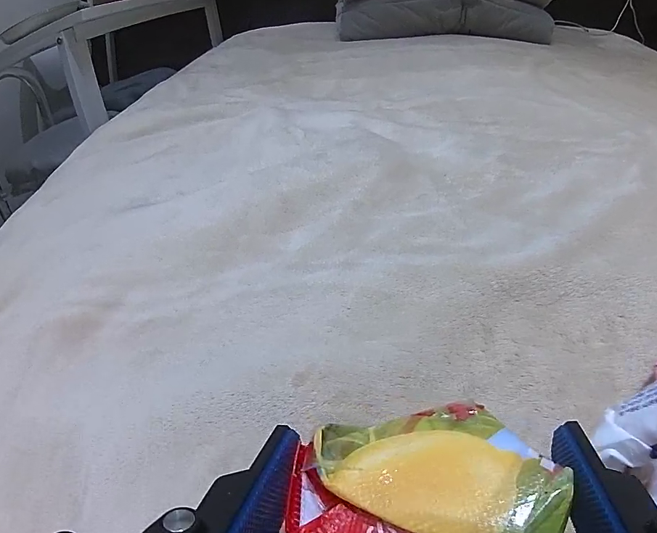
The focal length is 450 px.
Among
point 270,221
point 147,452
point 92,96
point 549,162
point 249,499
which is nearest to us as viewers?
point 249,499

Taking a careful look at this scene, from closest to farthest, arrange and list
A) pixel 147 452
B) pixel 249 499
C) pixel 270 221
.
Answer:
pixel 249 499 → pixel 147 452 → pixel 270 221

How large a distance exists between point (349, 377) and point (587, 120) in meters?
0.429

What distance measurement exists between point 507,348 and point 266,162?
0.911 ft

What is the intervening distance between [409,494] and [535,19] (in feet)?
4.431

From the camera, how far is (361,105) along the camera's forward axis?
1.712 feet

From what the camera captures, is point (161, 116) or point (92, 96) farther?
point (92, 96)

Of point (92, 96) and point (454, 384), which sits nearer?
point (454, 384)

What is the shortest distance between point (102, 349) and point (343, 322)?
0.135 metres

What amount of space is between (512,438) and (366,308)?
5.02 inches

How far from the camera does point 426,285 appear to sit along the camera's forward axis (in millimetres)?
224

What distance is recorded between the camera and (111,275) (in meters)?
0.282

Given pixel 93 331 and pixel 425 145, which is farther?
pixel 425 145

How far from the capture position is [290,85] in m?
0.666

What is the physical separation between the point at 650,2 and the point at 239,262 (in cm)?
197.0

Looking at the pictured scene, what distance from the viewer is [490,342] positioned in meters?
0.190

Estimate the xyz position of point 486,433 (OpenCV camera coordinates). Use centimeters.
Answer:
(3.7, 4.0, 9.6)

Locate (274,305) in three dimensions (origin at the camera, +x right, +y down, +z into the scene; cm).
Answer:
(-2.8, 2.0, 23.0)

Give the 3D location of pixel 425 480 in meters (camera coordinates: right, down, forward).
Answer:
(0.020, 0.047, 0.089)

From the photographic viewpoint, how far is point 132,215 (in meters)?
0.356

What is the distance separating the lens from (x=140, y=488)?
0.497 feet

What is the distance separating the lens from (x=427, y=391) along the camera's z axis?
0.175 m

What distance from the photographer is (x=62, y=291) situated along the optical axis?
0.279m
